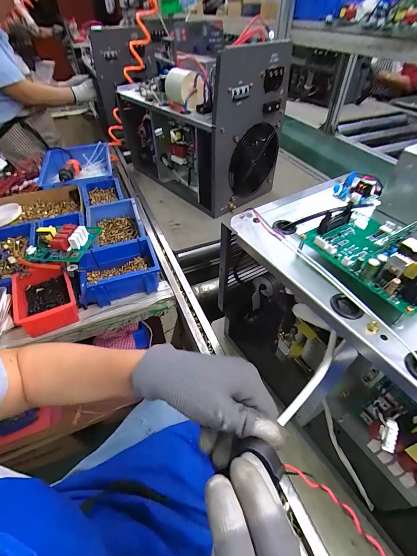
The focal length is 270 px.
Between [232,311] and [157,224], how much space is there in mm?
412

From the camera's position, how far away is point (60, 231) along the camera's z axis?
55.6cm

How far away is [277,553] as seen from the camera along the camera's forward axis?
0.469 feet

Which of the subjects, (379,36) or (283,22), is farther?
(283,22)

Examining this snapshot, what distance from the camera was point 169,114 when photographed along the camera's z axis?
743mm

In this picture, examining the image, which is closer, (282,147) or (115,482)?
(115,482)

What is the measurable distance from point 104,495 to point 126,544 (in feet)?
0.247

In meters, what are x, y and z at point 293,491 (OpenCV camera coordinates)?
(0.112, 0.282, 0.358)

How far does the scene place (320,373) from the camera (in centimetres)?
27.0

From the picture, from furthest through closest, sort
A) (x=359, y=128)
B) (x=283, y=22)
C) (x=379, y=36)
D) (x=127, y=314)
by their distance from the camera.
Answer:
(x=359, y=128) → (x=283, y=22) → (x=379, y=36) → (x=127, y=314)

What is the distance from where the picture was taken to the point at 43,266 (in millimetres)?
548

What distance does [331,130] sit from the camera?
1.226 meters

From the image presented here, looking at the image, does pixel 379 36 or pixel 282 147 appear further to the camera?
pixel 282 147

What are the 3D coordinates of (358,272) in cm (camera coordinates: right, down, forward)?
(14.3, -0.6, 25.8)

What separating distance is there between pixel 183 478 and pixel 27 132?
138.9 cm

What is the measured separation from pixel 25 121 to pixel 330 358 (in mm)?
1413

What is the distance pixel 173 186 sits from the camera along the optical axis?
931 millimetres

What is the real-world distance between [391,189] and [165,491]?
55.5 centimetres

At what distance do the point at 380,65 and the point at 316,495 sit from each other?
2.256m

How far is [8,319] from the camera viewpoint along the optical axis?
50.2 cm

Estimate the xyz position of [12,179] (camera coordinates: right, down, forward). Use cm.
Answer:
(-68.7, -34.6, 94.8)

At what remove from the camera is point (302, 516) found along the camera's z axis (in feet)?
1.117

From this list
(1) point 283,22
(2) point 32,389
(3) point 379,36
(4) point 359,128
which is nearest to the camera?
(2) point 32,389
